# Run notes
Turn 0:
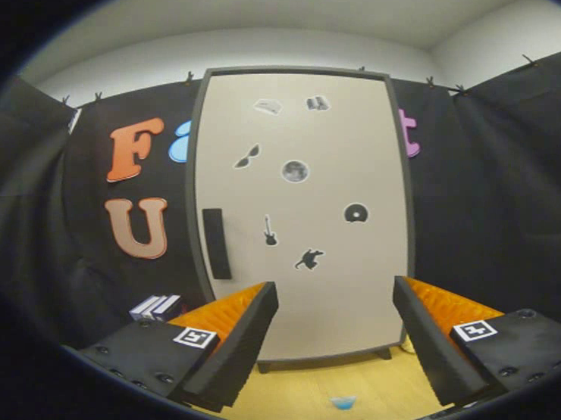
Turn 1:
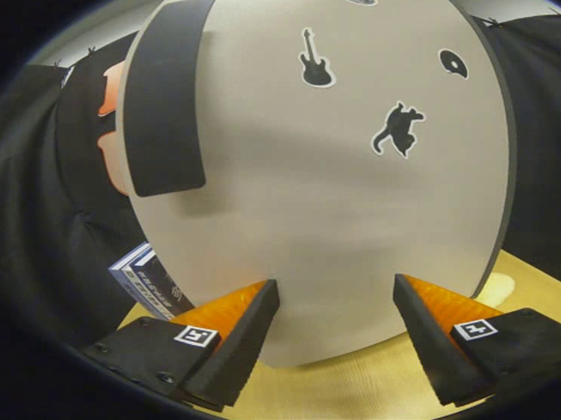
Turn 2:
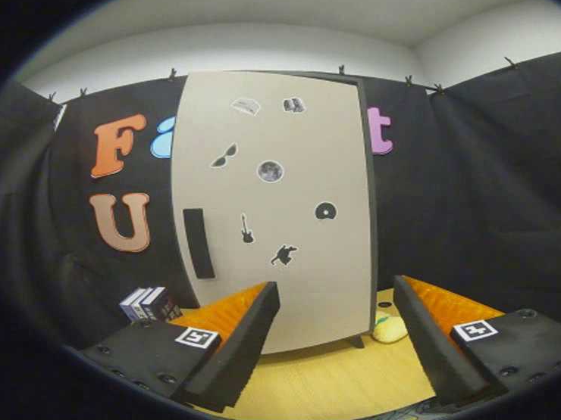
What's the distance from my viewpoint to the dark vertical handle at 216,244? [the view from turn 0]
35.5 cm.

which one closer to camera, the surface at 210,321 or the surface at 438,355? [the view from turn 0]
The surface at 438,355.

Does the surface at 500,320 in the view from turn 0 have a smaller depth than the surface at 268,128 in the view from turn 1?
Yes.

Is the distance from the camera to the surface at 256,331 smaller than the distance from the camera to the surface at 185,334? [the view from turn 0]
No.

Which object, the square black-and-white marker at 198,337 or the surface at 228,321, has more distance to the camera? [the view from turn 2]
The surface at 228,321.

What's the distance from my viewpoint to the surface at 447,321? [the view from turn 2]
7.7 cm.

